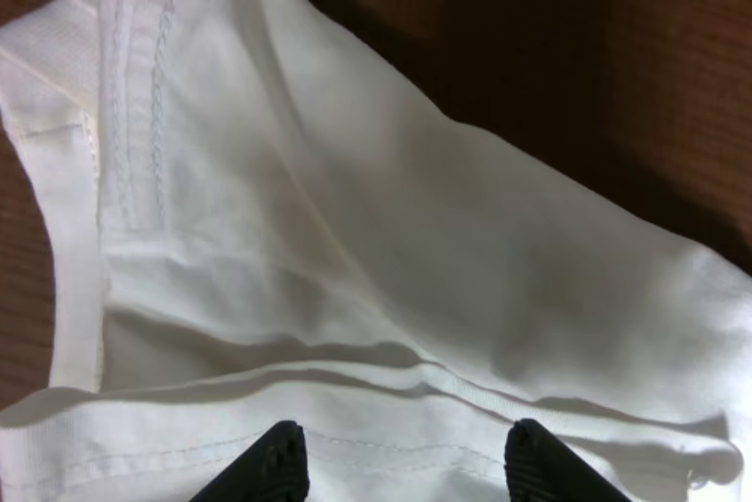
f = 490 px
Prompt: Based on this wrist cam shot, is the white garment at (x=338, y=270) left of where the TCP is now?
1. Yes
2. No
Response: 1

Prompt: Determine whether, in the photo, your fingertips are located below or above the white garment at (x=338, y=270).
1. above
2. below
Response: 2

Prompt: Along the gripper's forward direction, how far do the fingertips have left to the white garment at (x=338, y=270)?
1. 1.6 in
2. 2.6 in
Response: 1

